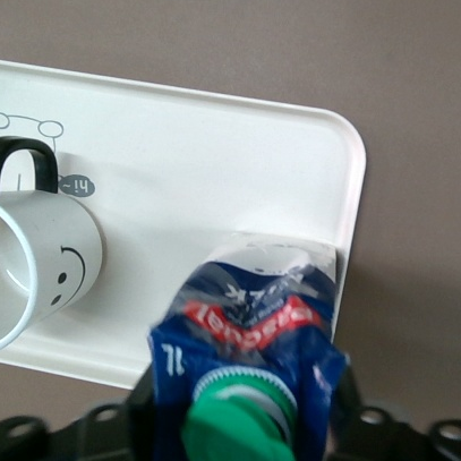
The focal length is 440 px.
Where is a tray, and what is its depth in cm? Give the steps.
Location: (176, 170)
Endpoints: (112, 384), (157, 85)
Apparent size = √((157 − 112)² + (384 − 85)²) = 302 px
Real size ≈ 22.4 cm
Depth = focal length × real size ÷ apparent size = 440 × 22.4 ÷ 302 = 32.6 cm
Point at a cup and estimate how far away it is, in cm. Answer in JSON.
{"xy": [7, 258], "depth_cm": 31.7}
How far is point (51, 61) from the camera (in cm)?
30.9
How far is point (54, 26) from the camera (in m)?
0.306
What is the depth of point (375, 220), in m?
0.306
